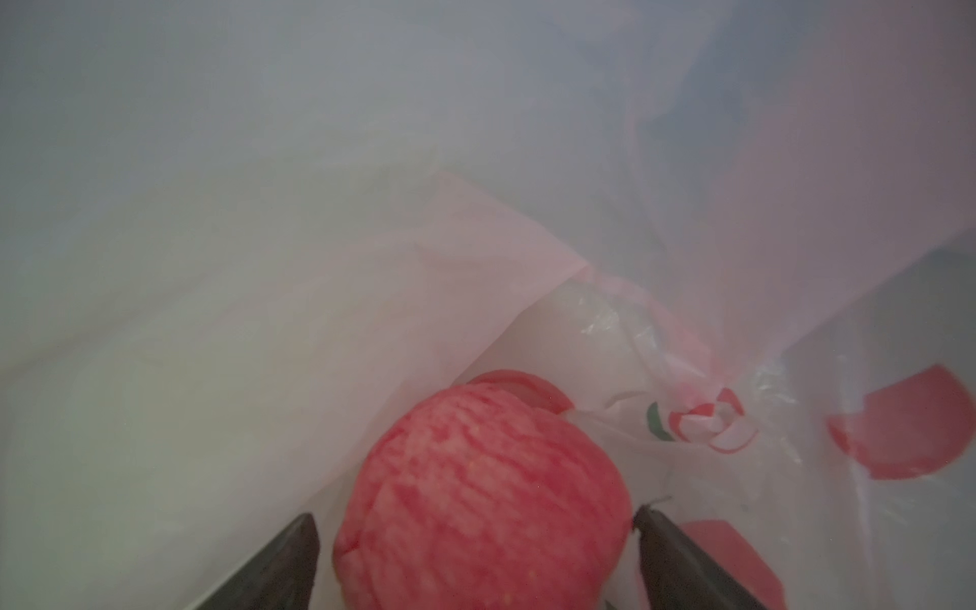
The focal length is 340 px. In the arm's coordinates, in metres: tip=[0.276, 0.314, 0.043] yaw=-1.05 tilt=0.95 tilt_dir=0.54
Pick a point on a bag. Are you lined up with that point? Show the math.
Bag: at (272, 261)
Spot straight below the gripper: (485, 517)
Offset right in the image ≈ -0.107 m
Offset up in the image ≈ 0.104 m
Image right, in the arm's axes = (cos(yaw), sin(yaw)) = (cos(-1.05), sin(-1.05)) = (0.498, -0.867)
Image up, in the arm's axes = (-sin(yaw), cos(yaw)) = (0.867, 0.498)
Move = offset right × image right + offset up × image up = -0.107 × (0.498, -0.867) + 0.104 × (0.867, 0.498) = (0.037, 0.145) m
New position = tip + move = (0.276, 0.314) + (0.037, 0.145) = (0.313, 0.459) m
Distance to move = √(0.037² + 0.145²) = 0.150 m
Lined up (within 0.02 m)? 0.150 ≥ 0.02, so no
